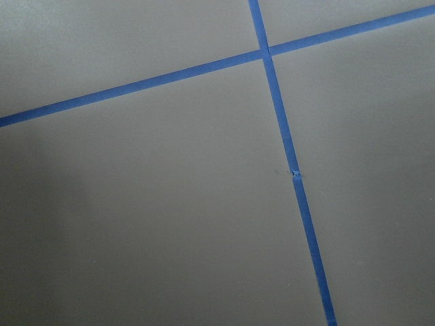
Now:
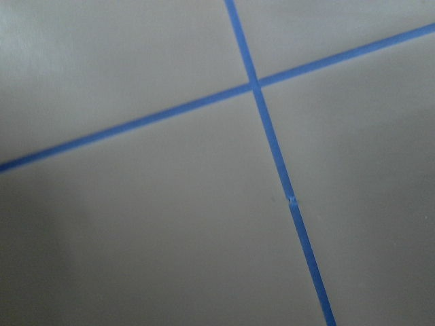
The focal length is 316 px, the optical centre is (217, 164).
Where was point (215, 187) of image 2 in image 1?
[218, 156]
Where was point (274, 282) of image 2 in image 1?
[273, 256]
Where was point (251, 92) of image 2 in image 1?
[261, 59]
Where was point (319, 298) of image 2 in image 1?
[317, 274]
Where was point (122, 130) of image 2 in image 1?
[123, 91]
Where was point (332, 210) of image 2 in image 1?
[335, 186]
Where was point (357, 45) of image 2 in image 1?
[374, 17]
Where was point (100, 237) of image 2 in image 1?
[95, 202]
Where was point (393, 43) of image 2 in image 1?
[411, 17]
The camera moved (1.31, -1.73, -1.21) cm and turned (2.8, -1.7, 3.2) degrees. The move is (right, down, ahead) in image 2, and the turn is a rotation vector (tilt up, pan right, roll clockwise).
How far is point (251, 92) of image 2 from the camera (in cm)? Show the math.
In image 1: (261, 59)
Lens distortion: small
Corrected for the turn = (261, 59) rotated by (-2.8, 1.7, -3.2) degrees = (264, 73)
Parallax in y = 73 - 92 = -19 px
Pixels from centre = 73 - 164 = -91 px
Depth = (focal length * move down - pixels from centre * move ahead) / parallax = (316 * (-1.73) - (-91) * (-1.21)) / (-19) = (-546.68 - 110.11) / (-19) = -656.79 / (-19) = 34.6 cm
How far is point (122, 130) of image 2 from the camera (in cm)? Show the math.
In image 1: (123, 91)
Lens distortion: small
Corrected for the turn = (123, 91) rotated by (-2.8, 1.7, -3.2) degrees = (131, 113)
Parallax in y = 113 - 130 = -17 px
Pixels from centre = 113 - 164 = -51 px
Depth = (focal length * move down - pixels from centre * move ahead) / parallax = (316 * (-1.73) - (-51) * (-1.21)) / (-17) = (-546.68 - 61.71) / (-17) = -608.39 / (-17) = 35.8 cm
